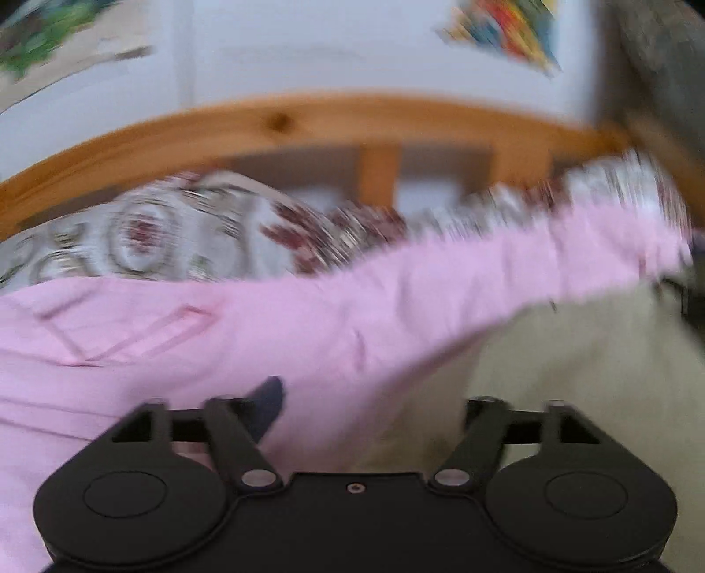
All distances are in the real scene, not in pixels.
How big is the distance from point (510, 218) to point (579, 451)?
15.12 inches

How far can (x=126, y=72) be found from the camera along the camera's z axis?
9.50 inches

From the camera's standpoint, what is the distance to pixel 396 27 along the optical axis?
0.310m

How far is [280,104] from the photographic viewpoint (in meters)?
0.287

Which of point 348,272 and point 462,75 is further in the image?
point 462,75

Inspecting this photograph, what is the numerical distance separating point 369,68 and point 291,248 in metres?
0.260

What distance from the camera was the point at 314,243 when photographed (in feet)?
1.098

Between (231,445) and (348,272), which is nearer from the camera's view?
(231,445)

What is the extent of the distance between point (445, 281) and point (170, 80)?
1.299ft

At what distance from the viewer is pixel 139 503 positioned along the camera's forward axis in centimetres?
4.2

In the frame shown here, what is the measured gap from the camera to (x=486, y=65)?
367 millimetres

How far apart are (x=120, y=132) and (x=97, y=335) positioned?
0.737 ft

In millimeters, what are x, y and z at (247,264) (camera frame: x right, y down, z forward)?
(-104, -34, 294)

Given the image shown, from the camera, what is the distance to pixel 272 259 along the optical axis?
0.308 metres

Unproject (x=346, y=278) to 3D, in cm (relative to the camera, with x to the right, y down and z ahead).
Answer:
(-1.1, -2.1, 31.4)

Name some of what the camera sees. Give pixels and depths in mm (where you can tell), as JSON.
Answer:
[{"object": "large pink garment", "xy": [273, 335], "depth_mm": 257}, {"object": "wooden headboard", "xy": [309, 119], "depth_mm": 307}, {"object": "beige sheet", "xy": [573, 362]}]

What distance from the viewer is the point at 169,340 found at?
21.1 centimetres

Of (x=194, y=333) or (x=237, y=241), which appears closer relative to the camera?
(x=194, y=333)
